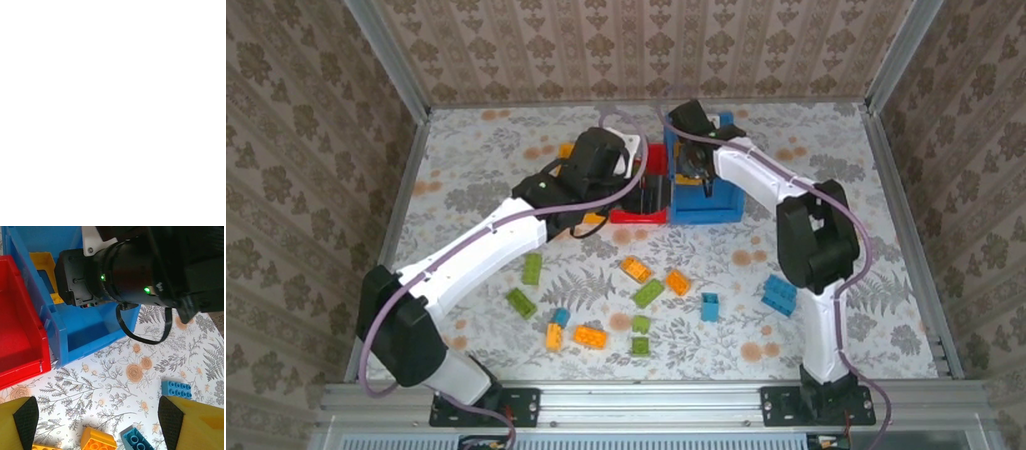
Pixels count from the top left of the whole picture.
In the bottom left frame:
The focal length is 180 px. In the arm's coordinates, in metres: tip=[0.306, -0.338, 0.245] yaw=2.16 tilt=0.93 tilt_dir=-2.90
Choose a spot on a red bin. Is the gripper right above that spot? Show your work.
Red bin: at (1, 352)
Going straight down, the gripper lands at: (40, 412)
Error right in the picture: about -0.070 m
Error up in the picture: about 0.089 m
Picture right, in the arm's axes = (cos(yaw), sin(yaw)) = (cos(2.16), sin(2.16)) = (-0.556, 0.831)
Picture up, in the arm's axes = (-sin(yaw), cos(yaw)) = (-0.831, -0.556)
Move = error right * picture right + error up * picture up = -0.070 * (-0.556, 0.831) + 0.089 * (-0.831, -0.556) = (-0.035, -0.108) m
Target = tip + move = (0.306, -0.338) + (-0.035, -0.108) = (0.271, -0.446) m
Distance to move = sqrt((-0.035)^2 + (-0.108)^2) = 0.114 m
Lined up (within 0.02 m)? 0.114 >= 0.02, so no
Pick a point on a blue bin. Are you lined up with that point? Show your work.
Blue bin: at (94, 333)
Going straight down, the gripper lands at: (40, 412)
Error right in the picture: about 0.089 m
Error up in the picture: about 0.148 m
Picture right, in the arm's axes = (cos(yaw), sin(yaw)) = (cos(2.16), sin(2.16)) = (-0.556, 0.831)
Picture up, in the arm's axes = (-sin(yaw), cos(yaw)) = (-0.831, -0.556)
Move = error right * picture right + error up * picture up = 0.089 * (-0.556, 0.831) + 0.148 * (-0.831, -0.556) = (-0.172, -0.008) m
Target = tip + move = (0.306, -0.338) + (-0.172, -0.008) = (0.134, -0.346) m
Distance to move = sqrt((-0.172)^2 + (-0.008)^2) = 0.172 m
Lined up (within 0.02 m)? 0.172 >= 0.02, so no
